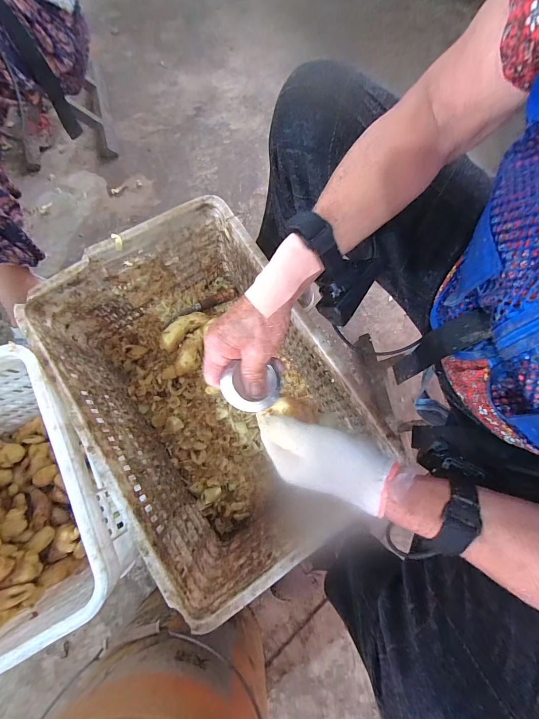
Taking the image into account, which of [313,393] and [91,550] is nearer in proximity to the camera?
[91,550]

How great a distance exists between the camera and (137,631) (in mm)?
452

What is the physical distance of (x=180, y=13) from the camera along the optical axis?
99.3 cm

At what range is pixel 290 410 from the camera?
0.327 meters

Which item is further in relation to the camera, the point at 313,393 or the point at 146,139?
the point at 146,139

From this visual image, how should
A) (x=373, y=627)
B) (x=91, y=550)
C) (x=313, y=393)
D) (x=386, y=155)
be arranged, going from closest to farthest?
(x=386, y=155) → (x=373, y=627) → (x=91, y=550) → (x=313, y=393)

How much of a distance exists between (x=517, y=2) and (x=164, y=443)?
70.9 centimetres

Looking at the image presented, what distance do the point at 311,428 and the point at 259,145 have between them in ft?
2.905

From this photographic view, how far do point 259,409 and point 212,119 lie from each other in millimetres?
941

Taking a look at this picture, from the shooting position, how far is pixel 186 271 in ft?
2.089

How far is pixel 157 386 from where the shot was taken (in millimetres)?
672

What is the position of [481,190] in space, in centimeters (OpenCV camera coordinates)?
(22.7, -18.1, 33.7)

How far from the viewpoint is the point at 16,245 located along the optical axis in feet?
1.838

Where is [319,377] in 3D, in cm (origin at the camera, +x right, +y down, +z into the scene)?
(8.6, 3.0, 54.1)

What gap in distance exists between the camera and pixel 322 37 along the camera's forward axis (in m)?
1.005

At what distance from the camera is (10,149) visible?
834mm

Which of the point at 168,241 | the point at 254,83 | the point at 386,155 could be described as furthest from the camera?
the point at 254,83

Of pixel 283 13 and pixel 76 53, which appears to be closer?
pixel 76 53

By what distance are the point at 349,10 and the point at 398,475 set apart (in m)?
1.455

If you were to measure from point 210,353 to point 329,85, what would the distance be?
10.97 inches

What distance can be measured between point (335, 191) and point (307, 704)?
2.827 ft

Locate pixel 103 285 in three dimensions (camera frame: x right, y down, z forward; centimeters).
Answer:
(-27.8, -12.5, 53.1)

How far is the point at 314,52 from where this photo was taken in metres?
1.013
